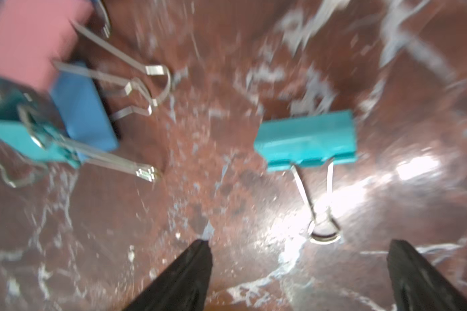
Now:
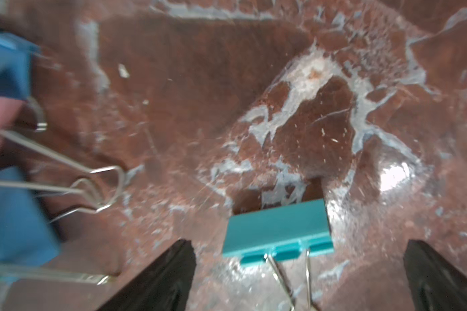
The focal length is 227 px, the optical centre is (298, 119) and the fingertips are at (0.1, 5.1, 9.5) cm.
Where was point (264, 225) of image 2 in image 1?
[291, 132]
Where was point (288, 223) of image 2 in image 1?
[314, 133]
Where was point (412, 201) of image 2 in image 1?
[440, 119]
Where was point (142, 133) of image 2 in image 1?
[188, 37]
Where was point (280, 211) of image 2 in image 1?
[307, 120]
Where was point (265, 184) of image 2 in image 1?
[295, 93]
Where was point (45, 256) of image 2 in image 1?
[107, 145]
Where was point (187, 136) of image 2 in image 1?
[227, 42]
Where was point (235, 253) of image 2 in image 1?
[265, 156]
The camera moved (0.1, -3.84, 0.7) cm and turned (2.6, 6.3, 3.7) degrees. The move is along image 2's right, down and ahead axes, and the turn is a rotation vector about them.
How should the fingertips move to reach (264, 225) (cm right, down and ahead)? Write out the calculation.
Same point in image 1: (291, 132)
Lens distortion: small
Without the rotation = (291, 132) rotated by (-2.6, -6.3, -3.7) degrees = (267, 144)
Parallax in y = 144 - 225 = -81 px
Pixels from centre = 144 - 119 = 25 px
Depth = (focal length · move down - pixels from centre · move ahead) / parallax = (227 · (-3.84) - 25 · 0.7) / (-81) = (-871.68 - 17.5) / (-81) = -889.18 / (-81) = 11.0 cm
Right of the camera ≈ -1.7 cm
Down from the camera ≈ 4.8 cm
From the fingertips = (right, down, depth) - fingertips = (-1.7, 4.8, 11.0) - (0.1, 5.1, 9.5) = (-1.8, -0.3, 1.5) cm
Between the fingers? maybe
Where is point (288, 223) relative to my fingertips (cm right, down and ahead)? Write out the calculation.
Same point in image 1: (314, 133)
Lens distortion: small
Without the rotation = (314, 133) rotated by (-2.6, -6.3, -3.7) degrees = (290, 143)
Parallax in y = 143 - 223 = -80 px
Pixels from centre = 143 - 119 = 24 px
Depth = (focal length · move down - pixels from centre · move ahead) / parallax = (227 · (-3.84) - 24 · 0.7) / (-80) = (-871.68 - 16.8) / (-80) = -888.48 / (-80) = 11.1 cm
Right of the camera ≈ -0.5 cm
Down from the camera ≈ 4.8 cm
From the fingertips = (right, down, depth) - fingertips = (-0.5, 4.8, 11.1) - (0.1, 5.1, 9.5) = (-0.6, -0.3, 1.6) cm
Between the fingers? no
